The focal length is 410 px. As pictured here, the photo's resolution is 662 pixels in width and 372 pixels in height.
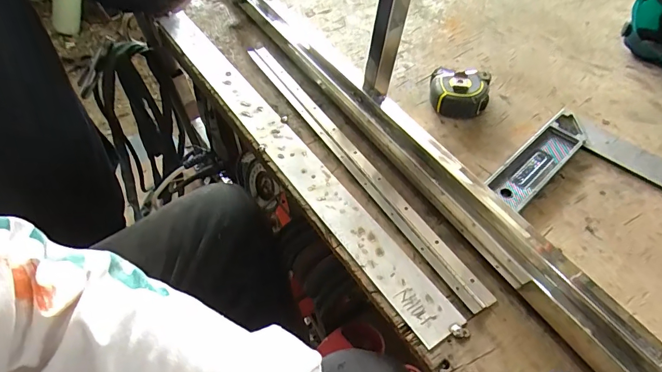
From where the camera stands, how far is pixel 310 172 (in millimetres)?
483

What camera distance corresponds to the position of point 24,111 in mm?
545

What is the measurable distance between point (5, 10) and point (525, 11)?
762 mm

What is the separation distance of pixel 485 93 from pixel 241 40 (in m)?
0.389

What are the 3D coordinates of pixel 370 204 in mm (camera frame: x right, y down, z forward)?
(43, 20, 456)

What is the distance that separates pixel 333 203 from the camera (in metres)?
0.457

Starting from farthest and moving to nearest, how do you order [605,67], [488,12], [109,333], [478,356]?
[488,12] > [605,67] > [478,356] > [109,333]

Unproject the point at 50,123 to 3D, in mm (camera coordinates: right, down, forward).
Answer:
(-420, -93, 595)

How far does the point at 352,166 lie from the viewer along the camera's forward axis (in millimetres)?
491

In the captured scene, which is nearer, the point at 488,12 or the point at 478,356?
the point at 478,356

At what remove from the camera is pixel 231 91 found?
0.585 metres

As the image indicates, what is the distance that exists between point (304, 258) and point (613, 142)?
0.411m

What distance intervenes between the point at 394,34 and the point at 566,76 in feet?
0.947

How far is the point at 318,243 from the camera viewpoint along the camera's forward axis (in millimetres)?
565

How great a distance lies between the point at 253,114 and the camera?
0.559 metres

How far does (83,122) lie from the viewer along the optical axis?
62.9 centimetres

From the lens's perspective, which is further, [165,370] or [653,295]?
[653,295]

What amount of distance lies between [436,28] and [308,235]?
411mm

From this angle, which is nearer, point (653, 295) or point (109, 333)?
point (109, 333)

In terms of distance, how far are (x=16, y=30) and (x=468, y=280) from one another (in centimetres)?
60.9

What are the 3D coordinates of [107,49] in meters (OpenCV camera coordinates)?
(-0.528, -0.323, 0.941)

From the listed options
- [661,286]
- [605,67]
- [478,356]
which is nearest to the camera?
[478,356]

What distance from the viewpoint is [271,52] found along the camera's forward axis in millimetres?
646
